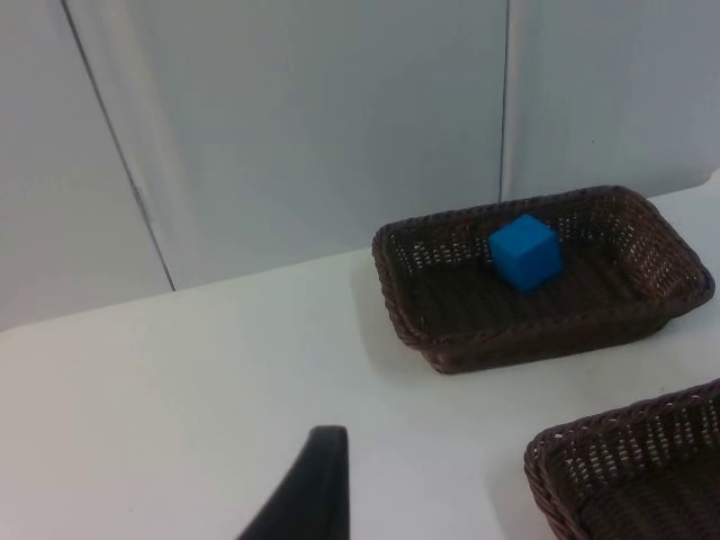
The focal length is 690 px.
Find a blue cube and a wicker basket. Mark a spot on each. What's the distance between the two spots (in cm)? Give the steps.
Blue cube: at (525, 246), depth ≈ 68.3 cm
Wicker basket: at (631, 276), depth ≈ 71.2 cm
Difference across the image ≈ 11.8 cm
Depth difference = 71.2 − 68.3 = 2.9 cm
Straight-line distance = √(difference across the image² + depth difference²) = √(11.8² + 2.9²) = 12.2 cm
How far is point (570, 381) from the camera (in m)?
0.64
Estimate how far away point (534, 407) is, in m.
0.62
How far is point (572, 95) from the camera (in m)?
0.76
